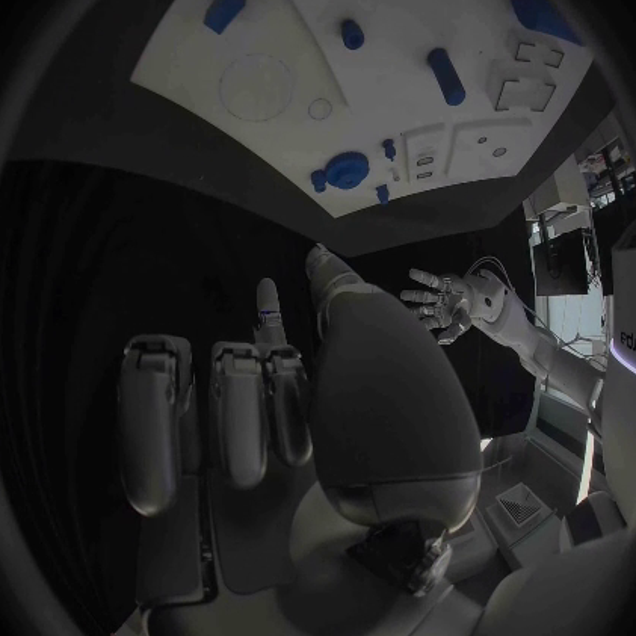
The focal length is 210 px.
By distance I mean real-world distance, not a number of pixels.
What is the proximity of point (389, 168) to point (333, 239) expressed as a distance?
306 mm

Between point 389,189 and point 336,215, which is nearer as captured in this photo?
point 389,189

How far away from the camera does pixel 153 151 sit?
0.468 feet

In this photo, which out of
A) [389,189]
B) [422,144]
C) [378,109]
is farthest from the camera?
[389,189]

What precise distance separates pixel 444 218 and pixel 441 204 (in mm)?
103

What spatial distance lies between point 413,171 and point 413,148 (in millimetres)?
54

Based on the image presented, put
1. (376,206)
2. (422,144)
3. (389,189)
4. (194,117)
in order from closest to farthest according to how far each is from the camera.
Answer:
(194,117)
(422,144)
(389,189)
(376,206)

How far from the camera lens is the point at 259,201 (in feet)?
1.011

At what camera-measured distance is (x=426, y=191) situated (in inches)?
13.21

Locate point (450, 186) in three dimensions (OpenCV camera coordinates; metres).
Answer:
(0.257, -0.204, 0.313)

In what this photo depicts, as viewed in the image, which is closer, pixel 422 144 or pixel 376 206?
pixel 422 144

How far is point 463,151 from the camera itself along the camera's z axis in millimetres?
205

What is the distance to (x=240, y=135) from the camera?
0.548 feet

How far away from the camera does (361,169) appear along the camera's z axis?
0.241m

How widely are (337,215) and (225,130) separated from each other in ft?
0.947

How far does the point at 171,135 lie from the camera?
0.450 ft

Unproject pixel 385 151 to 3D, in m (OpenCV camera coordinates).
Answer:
(0.084, -0.163, 0.211)

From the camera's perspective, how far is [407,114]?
162mm

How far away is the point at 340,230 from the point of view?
50.7 cm

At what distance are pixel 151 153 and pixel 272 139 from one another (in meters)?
0.134

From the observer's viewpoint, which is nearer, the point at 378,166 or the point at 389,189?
the point at 378,166

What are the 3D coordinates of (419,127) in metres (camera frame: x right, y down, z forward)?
(0.119, -0.178, 0.181)

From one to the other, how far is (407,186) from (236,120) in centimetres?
29.0
